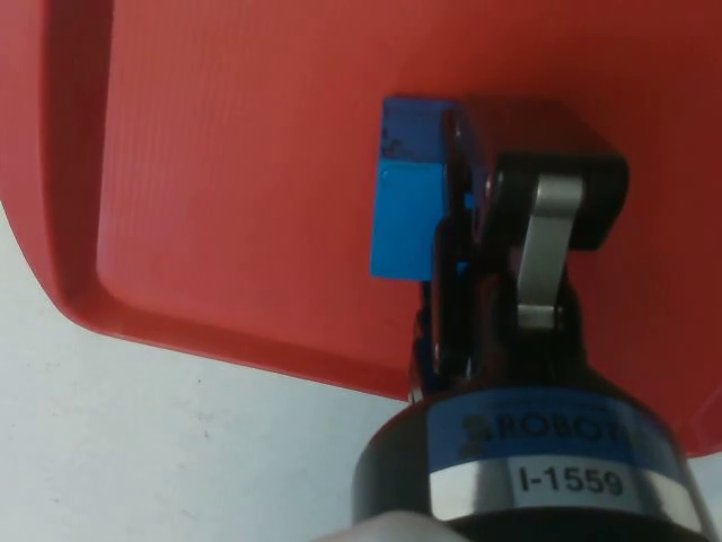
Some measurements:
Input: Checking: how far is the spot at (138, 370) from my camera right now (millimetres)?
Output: About 370 millimetres.
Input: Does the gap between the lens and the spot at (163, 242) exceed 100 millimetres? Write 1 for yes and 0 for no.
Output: 1
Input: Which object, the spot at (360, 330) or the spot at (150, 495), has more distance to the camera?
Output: The spot at (150, 495).
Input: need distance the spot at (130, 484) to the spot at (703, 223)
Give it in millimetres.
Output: About 358 millimetres.
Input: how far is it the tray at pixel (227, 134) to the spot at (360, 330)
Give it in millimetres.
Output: About 119 millimetres.
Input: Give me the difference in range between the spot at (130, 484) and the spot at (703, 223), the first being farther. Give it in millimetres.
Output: About 139 millimetres.
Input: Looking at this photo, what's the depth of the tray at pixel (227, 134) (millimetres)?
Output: About 277 millimetres.
